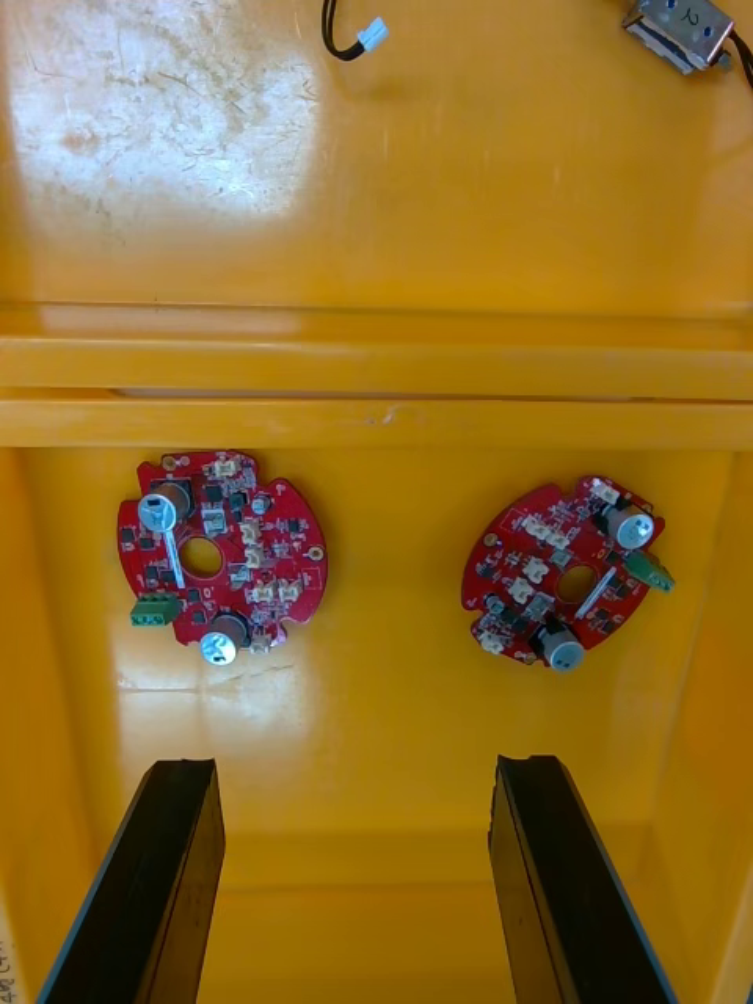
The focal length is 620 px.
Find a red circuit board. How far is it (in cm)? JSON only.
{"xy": [516, 573], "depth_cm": 26.1}
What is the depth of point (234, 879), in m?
0.335
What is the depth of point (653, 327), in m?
0.231
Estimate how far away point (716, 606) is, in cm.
27.9
